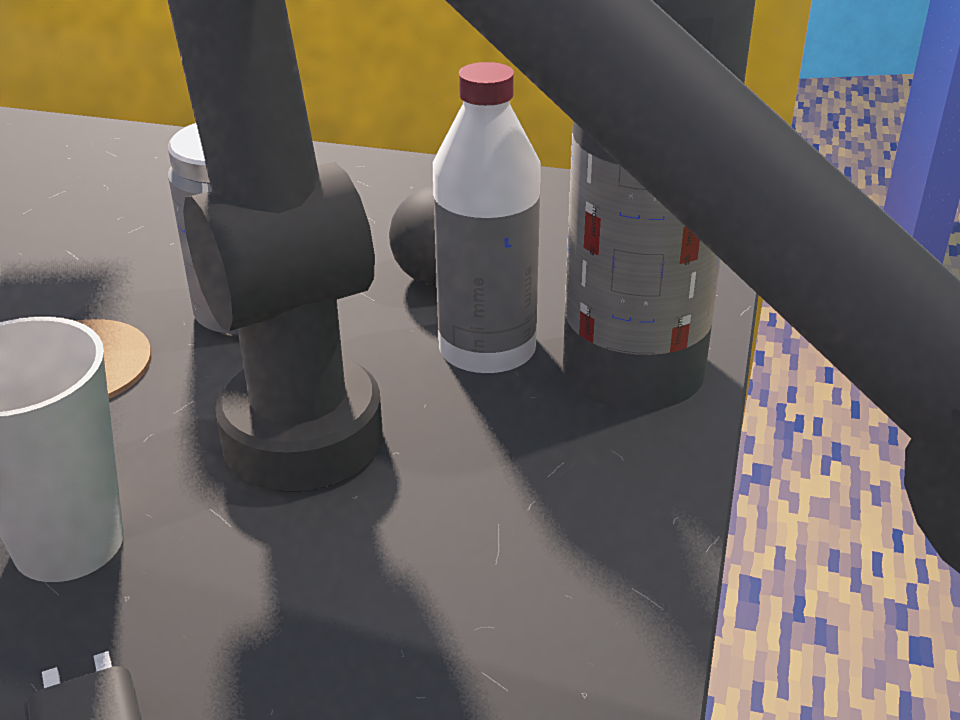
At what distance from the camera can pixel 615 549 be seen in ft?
1.88

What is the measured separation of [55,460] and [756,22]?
71.2 cm

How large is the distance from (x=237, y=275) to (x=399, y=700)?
20.7 cm

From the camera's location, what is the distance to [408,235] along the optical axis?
74.1cm

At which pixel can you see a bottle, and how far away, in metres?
(486, 228), 0.639 metres

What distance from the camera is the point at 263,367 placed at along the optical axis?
58.4cm

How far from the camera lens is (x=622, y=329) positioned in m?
0.64

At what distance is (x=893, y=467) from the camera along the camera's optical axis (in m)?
2.01

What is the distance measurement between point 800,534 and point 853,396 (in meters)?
0.42

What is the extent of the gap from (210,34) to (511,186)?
19.0 centimetres

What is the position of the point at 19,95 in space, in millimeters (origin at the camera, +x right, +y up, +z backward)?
(-494, 284, -1215)

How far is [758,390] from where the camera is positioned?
7.223 feet

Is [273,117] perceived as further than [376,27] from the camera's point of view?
No

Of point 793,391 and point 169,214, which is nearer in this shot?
point 169,214

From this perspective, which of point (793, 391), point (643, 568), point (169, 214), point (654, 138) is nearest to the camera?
point (654, 138)

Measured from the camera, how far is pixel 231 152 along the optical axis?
0.53m

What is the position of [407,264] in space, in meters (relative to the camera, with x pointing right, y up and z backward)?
(-0.048, 0.063, -0.752)

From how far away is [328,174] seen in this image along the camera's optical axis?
0.56m
